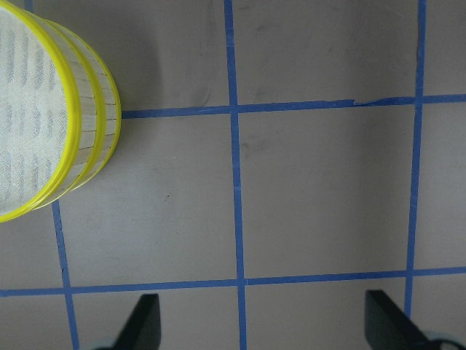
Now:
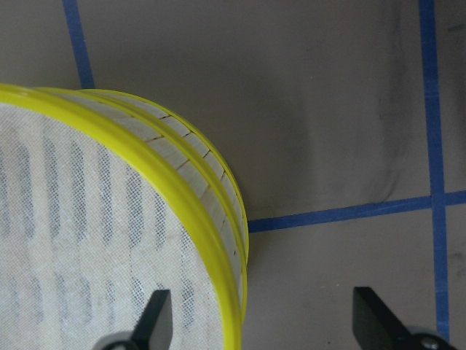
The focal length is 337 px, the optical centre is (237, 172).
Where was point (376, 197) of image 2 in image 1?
[198, 103]
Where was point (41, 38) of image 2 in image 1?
out of view
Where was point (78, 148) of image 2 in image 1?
[13, 33]
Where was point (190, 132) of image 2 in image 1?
[86, 48]
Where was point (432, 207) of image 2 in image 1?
[230, 112]
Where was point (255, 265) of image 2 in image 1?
[124, 140]
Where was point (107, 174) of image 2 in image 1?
[26, 47]
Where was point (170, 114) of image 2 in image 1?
[76, 37]
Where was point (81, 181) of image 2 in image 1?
[13, 50]
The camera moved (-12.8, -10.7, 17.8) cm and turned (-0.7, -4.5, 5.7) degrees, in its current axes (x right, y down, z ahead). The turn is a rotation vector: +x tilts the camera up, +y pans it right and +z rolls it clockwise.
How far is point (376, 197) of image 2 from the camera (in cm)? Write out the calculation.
Match in image 1: (198, 103)
Lens distortion: small
With the camera's turn undone = (198, 103) rotated by (0.7, 4.5, -5.7) degrees = (218, 102)
Disparity in x = 218 - 376 = -158 px
Pixels from centre = 218 - 237 = -19 px
Depth = (focal length * move right - pixels from centre * move ahead) / disparity = (337 * (-12.8) - (-19) * 17.8) / (-158) = (-4313.6 - (-338.2)) / (-158) = -3975.4 / (-158) = 25.2 cm
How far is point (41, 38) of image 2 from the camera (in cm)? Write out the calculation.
Match in image 1: out of view, so can't triangulate
Depth ~ 23.8 cm
